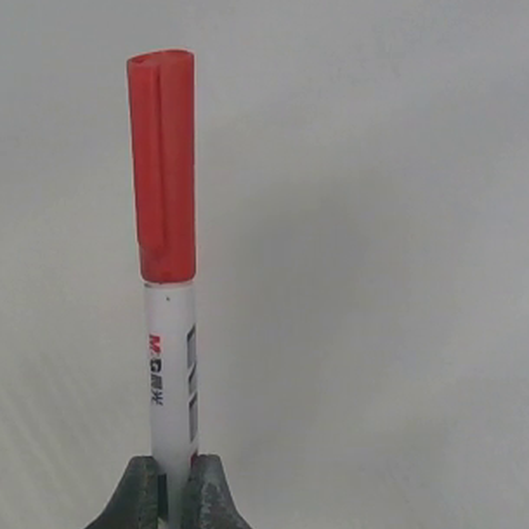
The red cap at (160,77) width? Round it.
Answer: 1 centimetre
Tell me the actual length of the red cap at (160,77). Round it.
Answer: 4 centimetres
